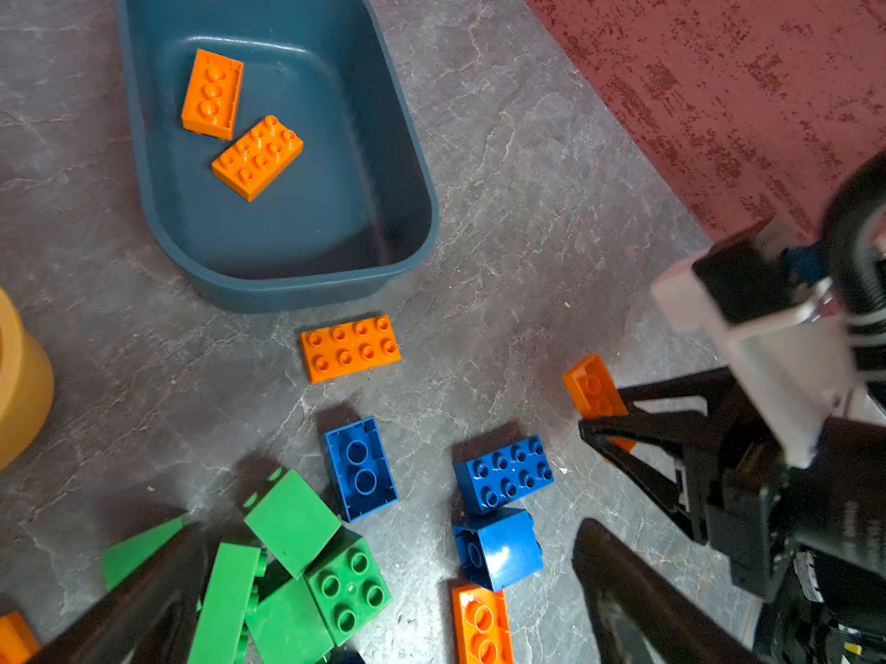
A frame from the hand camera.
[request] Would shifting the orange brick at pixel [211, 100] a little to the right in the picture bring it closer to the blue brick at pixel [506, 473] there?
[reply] Yes
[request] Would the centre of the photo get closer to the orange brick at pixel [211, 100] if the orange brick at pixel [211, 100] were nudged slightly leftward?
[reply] No
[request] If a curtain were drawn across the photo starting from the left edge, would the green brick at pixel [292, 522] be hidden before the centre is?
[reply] Yes
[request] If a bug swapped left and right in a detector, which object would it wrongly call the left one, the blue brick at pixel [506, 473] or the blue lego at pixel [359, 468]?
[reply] The blue brick
